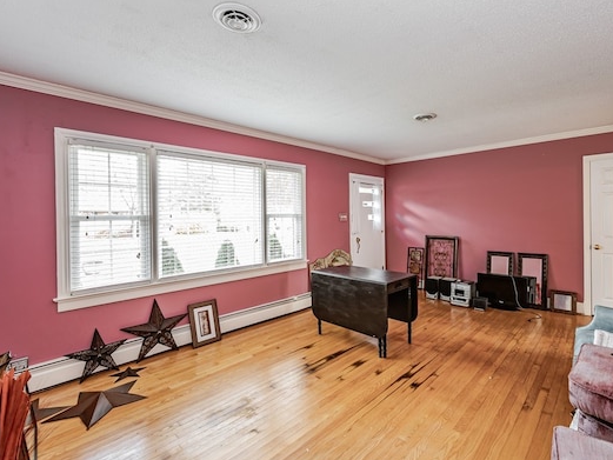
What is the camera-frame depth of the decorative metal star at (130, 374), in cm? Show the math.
Edge pixels: (110, 375), (145, 367)
Physical size parallel to the image plane ≈ 30.5 cm
Size in the image = √((145 − 110)² + (375 − 367)²) = 36 px
Focal length ≈ 310 px
Distance from the camera = focal length × physical size / size in the image = 310 × 30.5 / 36 = 262.6 cm
